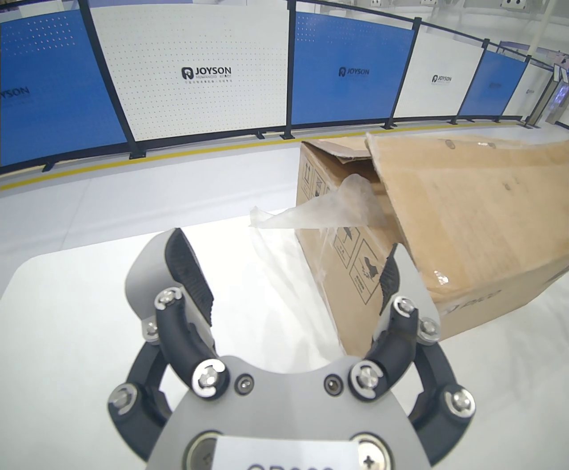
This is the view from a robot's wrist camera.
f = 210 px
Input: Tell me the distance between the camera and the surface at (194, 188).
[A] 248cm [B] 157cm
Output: B
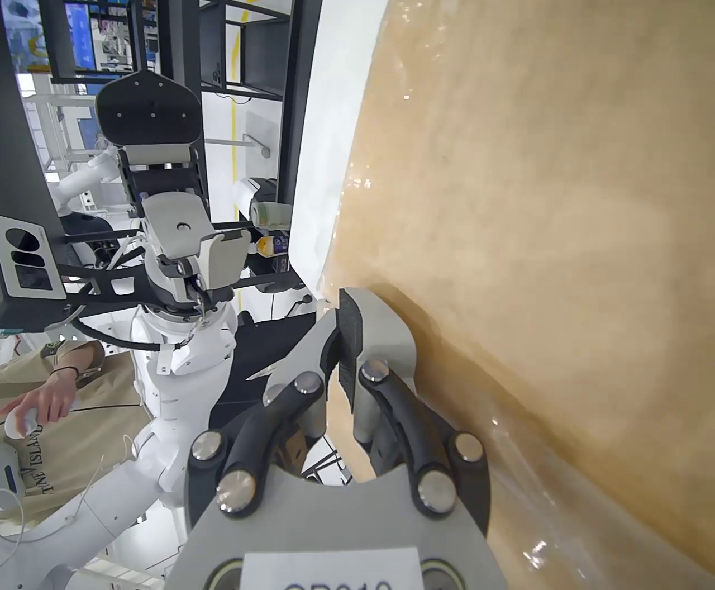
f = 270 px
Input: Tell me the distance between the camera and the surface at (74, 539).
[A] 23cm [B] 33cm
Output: B
